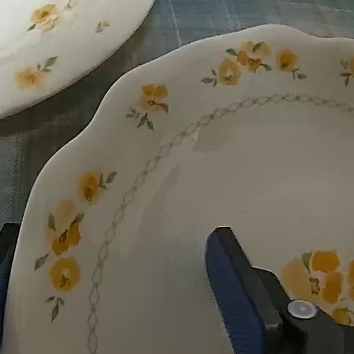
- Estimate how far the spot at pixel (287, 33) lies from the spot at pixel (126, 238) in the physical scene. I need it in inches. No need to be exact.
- 4 in.
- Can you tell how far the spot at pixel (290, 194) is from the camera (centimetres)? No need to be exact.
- 15 cm.
